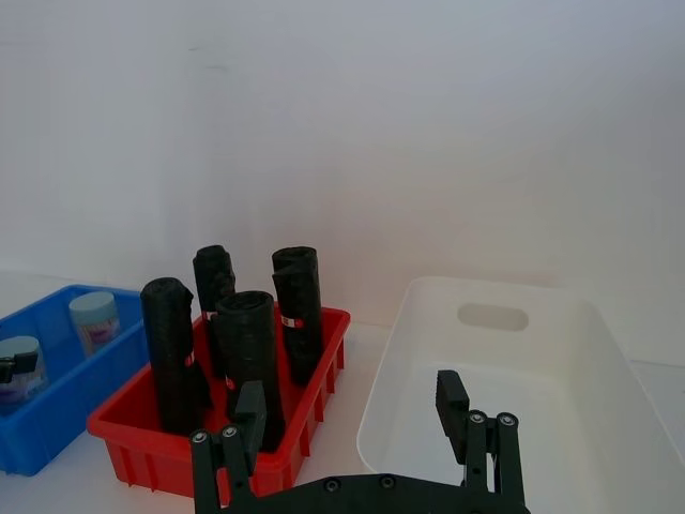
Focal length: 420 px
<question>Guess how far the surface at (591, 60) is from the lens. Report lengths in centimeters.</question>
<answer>43.1 centimeters.</answer>
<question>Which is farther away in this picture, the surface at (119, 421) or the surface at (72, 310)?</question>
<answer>The surface at (72, 310).</answer>
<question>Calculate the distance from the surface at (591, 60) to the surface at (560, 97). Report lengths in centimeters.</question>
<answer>4.3 centimeters.</answer>
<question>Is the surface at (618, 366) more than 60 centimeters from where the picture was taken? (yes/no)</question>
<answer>No.</answer>
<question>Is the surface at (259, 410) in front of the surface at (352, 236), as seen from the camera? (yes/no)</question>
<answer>Yes.</answer>
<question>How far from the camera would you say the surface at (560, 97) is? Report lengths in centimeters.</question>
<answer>45.1 centimeters.</answer>
